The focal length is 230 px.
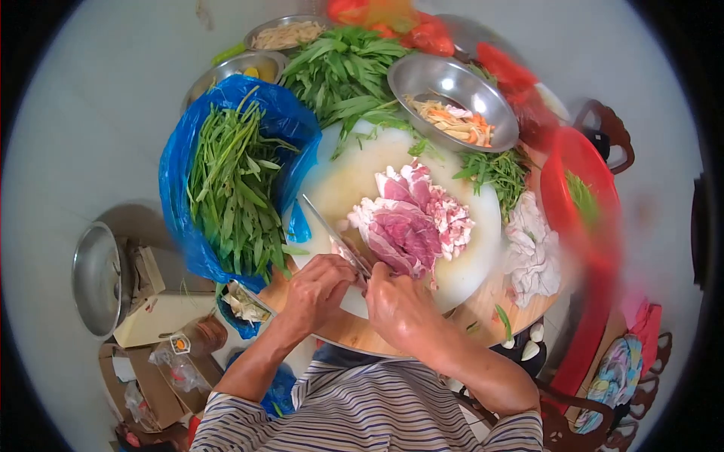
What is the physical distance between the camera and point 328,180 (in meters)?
0.418

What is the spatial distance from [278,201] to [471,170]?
1.239ft

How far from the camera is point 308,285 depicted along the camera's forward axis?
30.1 cm

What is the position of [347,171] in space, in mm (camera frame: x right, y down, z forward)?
(-12, -111, 424)

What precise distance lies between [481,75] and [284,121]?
1.899 feet

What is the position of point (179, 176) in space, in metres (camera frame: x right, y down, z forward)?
(-0.303, -0.094, 0.310)

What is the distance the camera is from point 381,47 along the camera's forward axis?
374 mm

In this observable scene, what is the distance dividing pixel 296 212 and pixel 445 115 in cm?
37.9

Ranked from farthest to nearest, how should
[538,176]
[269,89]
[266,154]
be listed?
1. [538,176]
2. [266,154]
3. [269,89]

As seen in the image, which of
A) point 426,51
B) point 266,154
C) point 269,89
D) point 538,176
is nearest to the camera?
point 269,89

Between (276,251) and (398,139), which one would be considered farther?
(398,139)

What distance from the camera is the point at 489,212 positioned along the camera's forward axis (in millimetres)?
413

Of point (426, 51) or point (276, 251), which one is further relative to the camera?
point (426, 51)

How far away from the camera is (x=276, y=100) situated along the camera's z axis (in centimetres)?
33.4

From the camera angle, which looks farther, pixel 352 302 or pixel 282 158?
pixel 282 158

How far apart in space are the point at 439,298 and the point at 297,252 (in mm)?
250

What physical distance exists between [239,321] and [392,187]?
824 millimetres

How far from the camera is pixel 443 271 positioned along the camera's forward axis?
0.377m

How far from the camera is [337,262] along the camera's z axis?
1.074 feet

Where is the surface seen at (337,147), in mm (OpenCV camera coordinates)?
(-32, -160, 424)

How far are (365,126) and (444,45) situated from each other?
482 mm

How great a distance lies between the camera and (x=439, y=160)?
1.435ft

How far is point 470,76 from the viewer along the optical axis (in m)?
0.406
